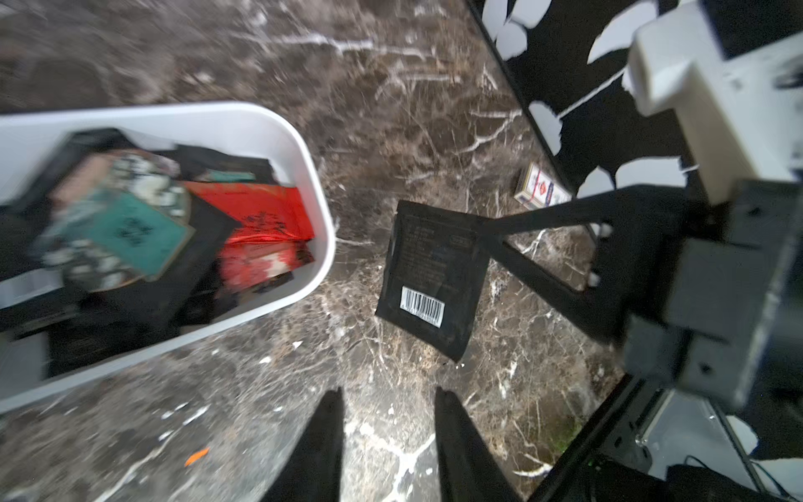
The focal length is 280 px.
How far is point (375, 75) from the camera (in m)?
0.384
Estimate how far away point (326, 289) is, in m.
0.285
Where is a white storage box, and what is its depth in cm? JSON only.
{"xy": [241, 129], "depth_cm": 25.8}
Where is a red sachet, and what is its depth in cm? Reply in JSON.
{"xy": [269, 211], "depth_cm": 24.1}
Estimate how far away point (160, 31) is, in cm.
29.1
